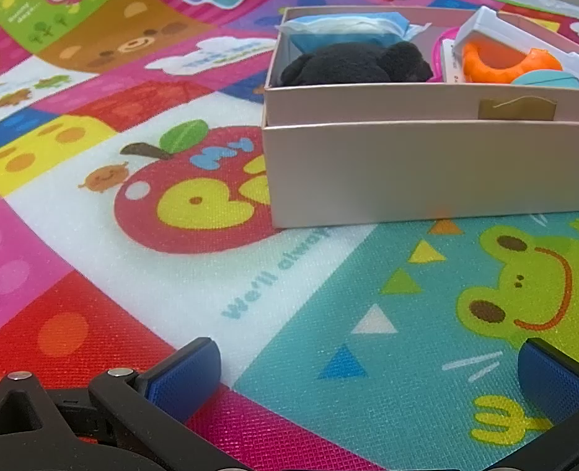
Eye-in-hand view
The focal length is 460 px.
From the viewpoint of this photo, the blue packet at (344, 27) is 24.0 centimeters away.
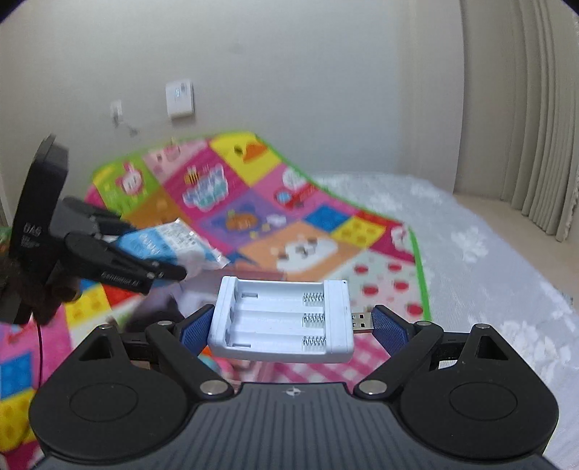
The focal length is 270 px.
From the viewpoint of this photo, the white USB battery charger at (285, 321) is 12.4 centimeters away.
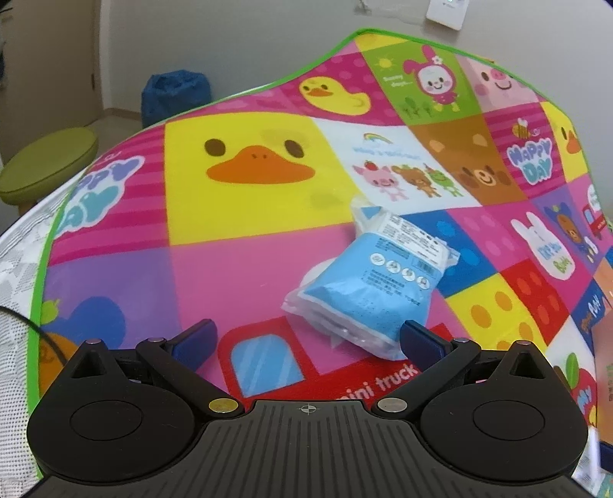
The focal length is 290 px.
From the viewpoint of this photo, the blue bag at (174, 96) is 100.7 centimeters away.
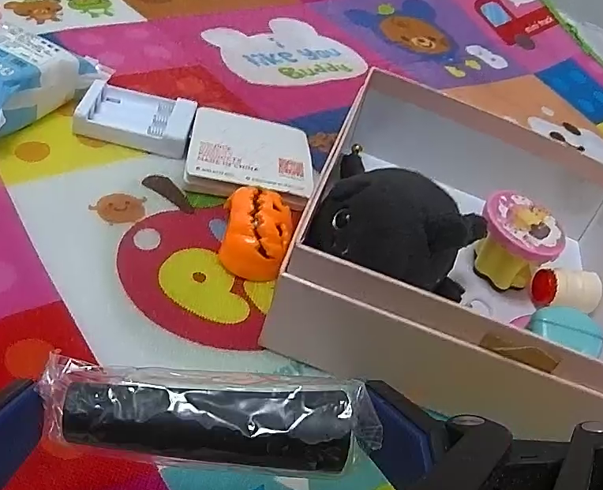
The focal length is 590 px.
From the viewpoint of this photo, the mat at (1, 332) is 24.1 centimeters away.
